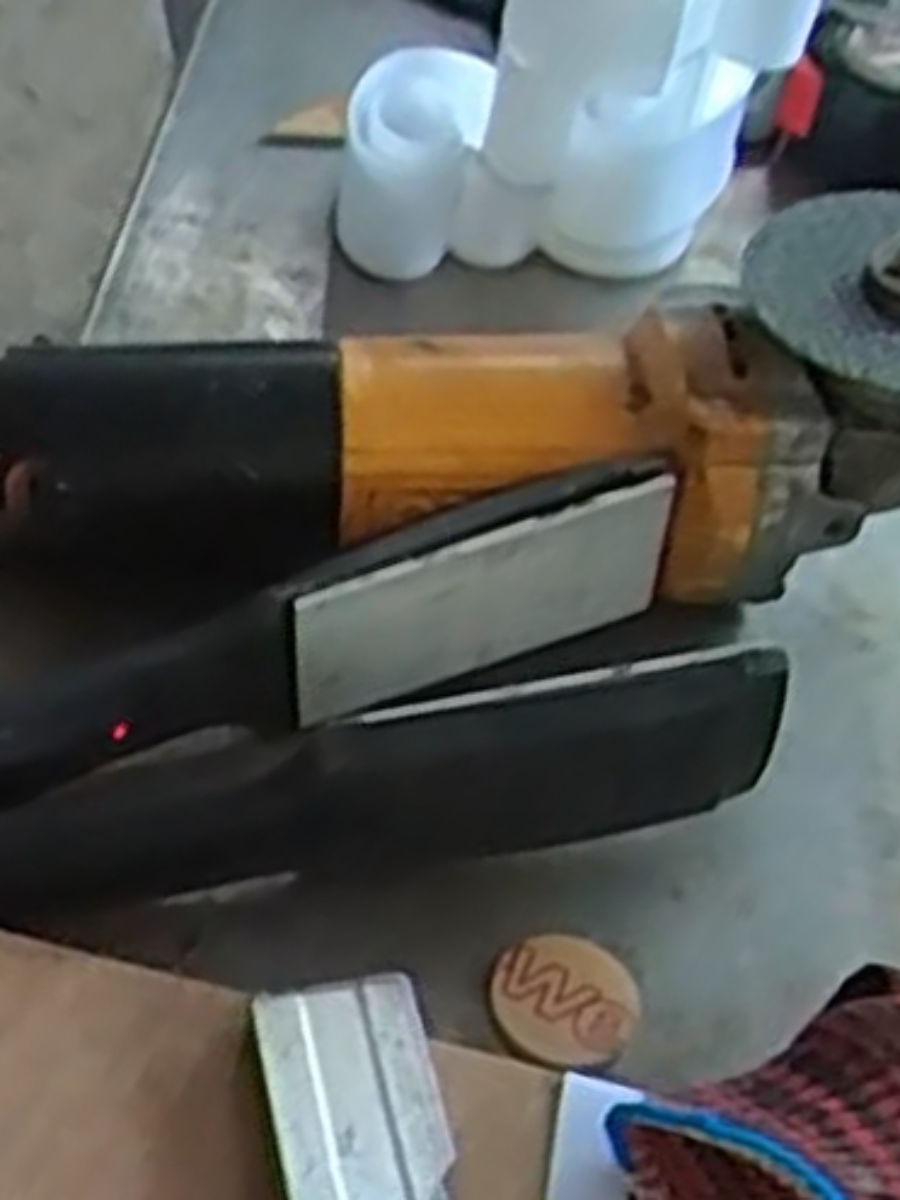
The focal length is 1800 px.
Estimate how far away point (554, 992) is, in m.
0.41
